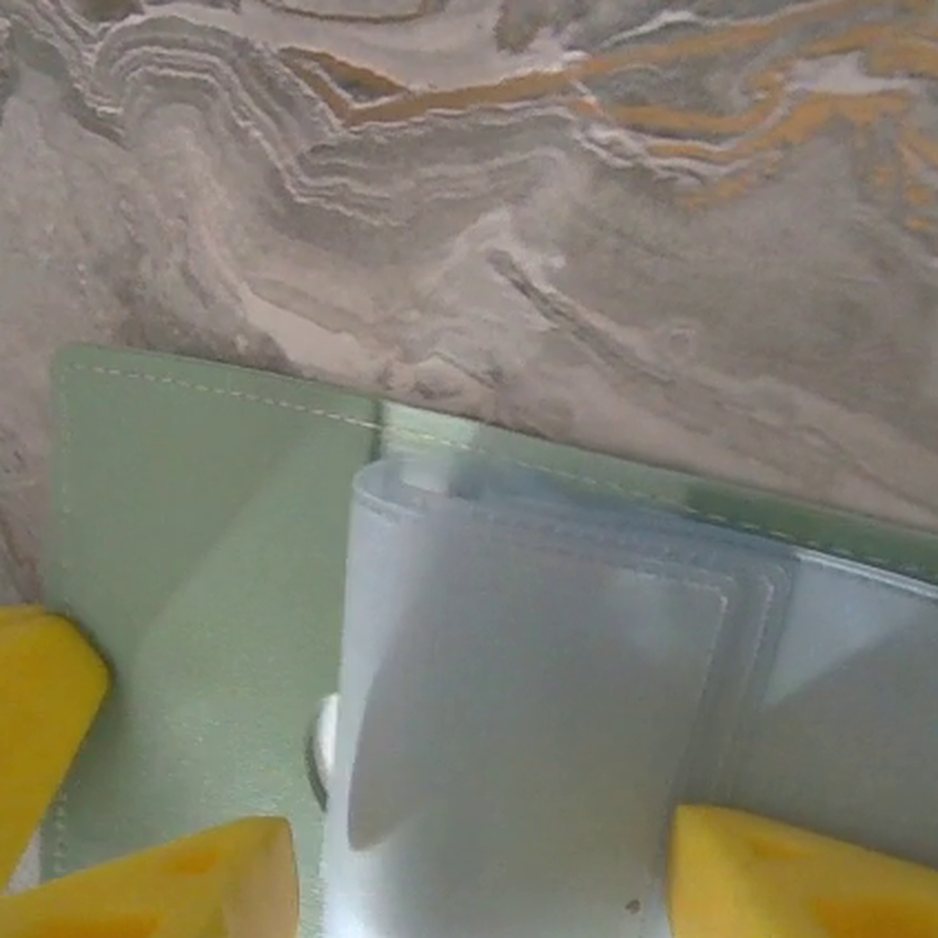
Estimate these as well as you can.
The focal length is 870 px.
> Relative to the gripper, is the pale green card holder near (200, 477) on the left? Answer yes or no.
Yes
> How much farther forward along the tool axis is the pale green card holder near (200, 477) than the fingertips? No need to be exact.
58 millimeters
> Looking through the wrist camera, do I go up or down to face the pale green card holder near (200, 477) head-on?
Up
